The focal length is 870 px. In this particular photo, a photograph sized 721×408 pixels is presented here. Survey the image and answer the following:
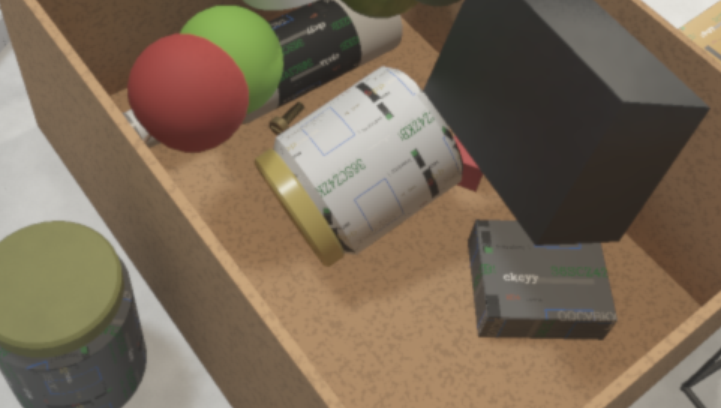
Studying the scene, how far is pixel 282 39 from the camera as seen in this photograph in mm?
610

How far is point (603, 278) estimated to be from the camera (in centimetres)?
56.4

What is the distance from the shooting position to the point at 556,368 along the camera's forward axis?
55.9 centimetres

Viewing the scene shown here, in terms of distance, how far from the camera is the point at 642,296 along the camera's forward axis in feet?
1.952

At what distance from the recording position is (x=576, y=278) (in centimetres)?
56.2

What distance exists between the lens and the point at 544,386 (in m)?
0.552

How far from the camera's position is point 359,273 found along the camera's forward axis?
0.582 metres

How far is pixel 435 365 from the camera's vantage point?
0.552 meters

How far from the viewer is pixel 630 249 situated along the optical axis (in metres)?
0.615
